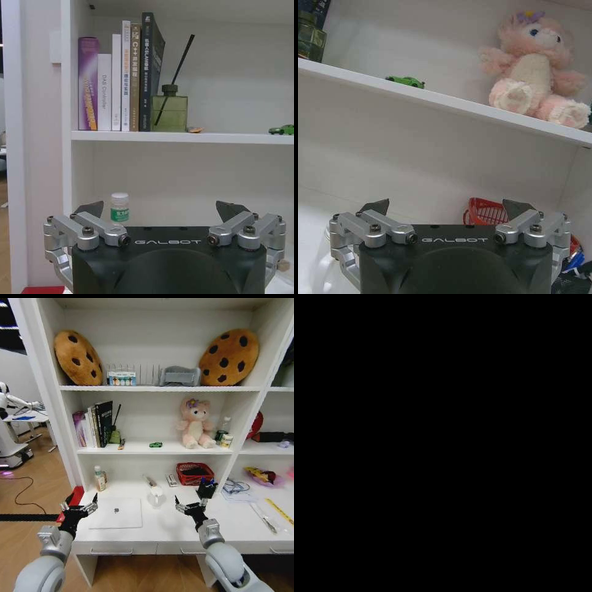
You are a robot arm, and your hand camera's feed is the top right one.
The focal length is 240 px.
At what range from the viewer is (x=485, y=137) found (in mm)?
671

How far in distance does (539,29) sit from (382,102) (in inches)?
16.97

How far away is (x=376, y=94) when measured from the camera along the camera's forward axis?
0.670 m

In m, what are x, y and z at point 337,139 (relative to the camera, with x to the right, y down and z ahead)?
(-0.312, -0.023, 0.685)

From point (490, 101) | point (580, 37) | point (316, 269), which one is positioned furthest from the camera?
point (580, 37)

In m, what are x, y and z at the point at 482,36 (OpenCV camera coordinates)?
(0.100, -0.297, 0.645)

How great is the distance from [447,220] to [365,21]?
609 millimetres

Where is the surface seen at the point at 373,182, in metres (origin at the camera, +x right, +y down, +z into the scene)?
(-0.211, 0.103, 0.693)

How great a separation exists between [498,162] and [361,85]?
411mm

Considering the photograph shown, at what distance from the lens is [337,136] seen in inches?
26.92

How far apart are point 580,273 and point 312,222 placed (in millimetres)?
546

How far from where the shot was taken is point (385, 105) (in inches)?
26.40

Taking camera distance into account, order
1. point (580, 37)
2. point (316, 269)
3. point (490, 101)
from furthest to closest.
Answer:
point (580, 37) > point (490, 101) > point (316, 269)

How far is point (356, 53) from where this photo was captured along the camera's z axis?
0.660 m

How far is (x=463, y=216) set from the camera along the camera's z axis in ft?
2.074

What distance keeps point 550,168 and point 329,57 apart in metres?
0.696

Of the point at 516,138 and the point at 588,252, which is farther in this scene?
the point at 516,138

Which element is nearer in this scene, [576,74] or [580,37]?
[576,74]

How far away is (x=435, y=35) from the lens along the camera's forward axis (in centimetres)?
64.9

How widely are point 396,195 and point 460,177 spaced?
0.195 m

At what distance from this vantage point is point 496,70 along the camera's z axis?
55.1cm

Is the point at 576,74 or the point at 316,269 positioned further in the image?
the point at 576,74

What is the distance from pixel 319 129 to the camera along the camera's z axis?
0.683 m
